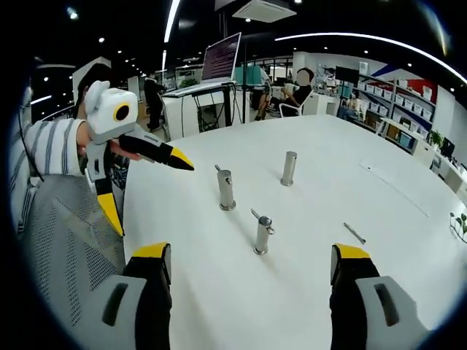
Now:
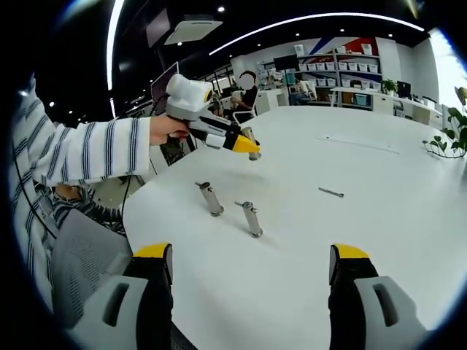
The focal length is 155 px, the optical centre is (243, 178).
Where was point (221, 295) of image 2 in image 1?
[194, 300]
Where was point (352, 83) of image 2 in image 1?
[401, 120]
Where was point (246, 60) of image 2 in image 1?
[308, 58]
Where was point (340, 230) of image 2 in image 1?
hidden
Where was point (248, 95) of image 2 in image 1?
[300, 91]
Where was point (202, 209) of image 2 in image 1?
[212, 197]
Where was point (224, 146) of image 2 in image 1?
moved
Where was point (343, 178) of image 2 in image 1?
[370, 222]
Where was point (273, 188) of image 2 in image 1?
[297, 203]
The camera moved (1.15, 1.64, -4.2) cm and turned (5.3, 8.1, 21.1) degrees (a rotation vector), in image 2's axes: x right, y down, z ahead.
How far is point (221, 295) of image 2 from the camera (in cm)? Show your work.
In image 1: (194, 300)
Lens distortion: too large to triangulate
Depth by eye ~ 14.9 cm
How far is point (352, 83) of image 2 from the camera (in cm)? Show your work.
In image 1: (401, 120)
Lens distortion: too large to triangulate
Depth by eye ~ 316.9 cm
